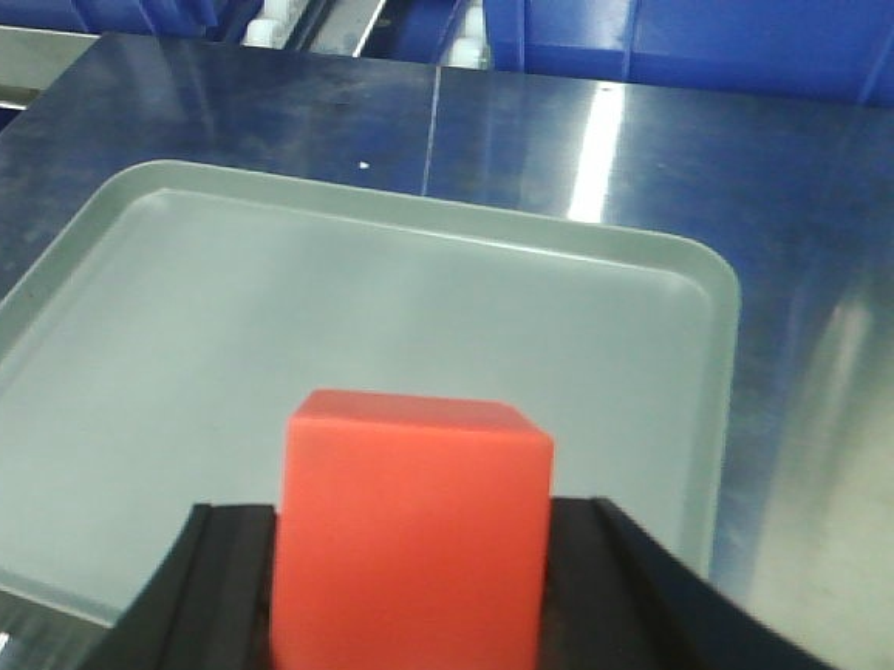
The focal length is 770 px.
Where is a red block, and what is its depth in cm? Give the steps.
Location: (413, 534)
Edge pixels: (275, 534), (547, 553)
Apparent size = sqrt((547 - 275)^2 + (553 - 534)^2) = 273 px
Physical size: about 3.3 cm
Depth = focal length * physical size / apparent size = 770 * 3.3 / 273 = 9.3 cm
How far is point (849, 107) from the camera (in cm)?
42.0
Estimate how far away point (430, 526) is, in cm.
9.4
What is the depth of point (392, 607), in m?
0.094
